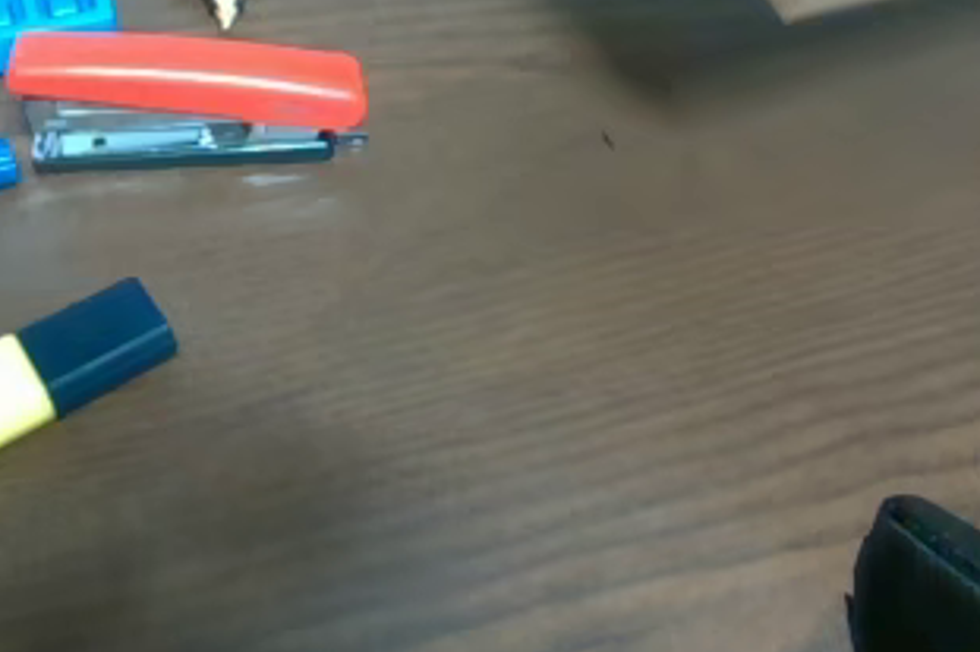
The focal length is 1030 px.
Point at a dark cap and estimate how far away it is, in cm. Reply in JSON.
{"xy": [99, 341], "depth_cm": 25.2}
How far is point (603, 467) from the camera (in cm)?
25.1
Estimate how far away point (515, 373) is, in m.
0.269
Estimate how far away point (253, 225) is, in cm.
30.1
